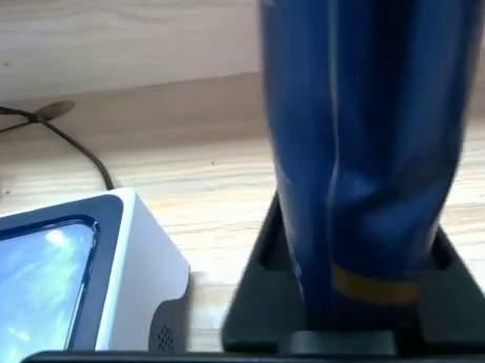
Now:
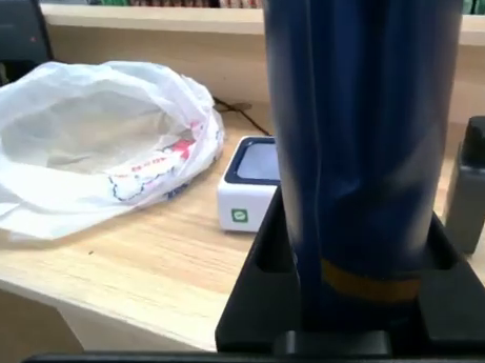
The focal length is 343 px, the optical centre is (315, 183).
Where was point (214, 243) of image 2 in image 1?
out of view
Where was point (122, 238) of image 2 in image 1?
out of view
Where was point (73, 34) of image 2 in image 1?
out of view
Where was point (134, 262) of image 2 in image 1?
out of view
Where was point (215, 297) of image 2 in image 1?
out of view
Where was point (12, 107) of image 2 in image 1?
out of view
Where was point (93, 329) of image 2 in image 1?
out of view
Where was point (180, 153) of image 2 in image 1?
out of view
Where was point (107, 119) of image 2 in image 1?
out of view
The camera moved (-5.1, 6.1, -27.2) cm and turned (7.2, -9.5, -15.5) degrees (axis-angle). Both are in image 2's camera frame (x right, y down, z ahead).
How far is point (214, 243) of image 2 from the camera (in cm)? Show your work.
Same point in image 1: out of view, so can't triangulate
Estimated depth ≈ 38.6 cm
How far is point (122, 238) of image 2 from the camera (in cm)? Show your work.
Same point in image 1: out of view, so can't triangulate
Estimated depth ≈ 39.7 cm
